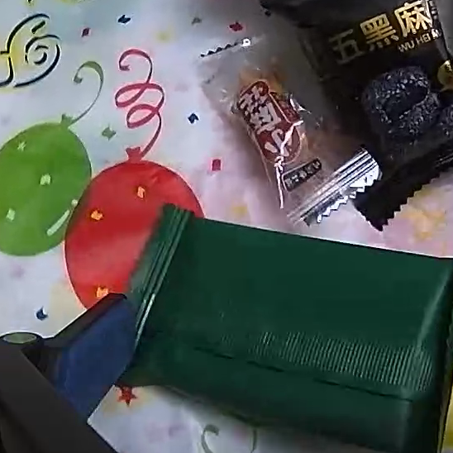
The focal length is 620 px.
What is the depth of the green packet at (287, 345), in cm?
14.9
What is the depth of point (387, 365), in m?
0.128
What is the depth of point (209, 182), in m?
0.181
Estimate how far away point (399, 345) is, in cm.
12.9
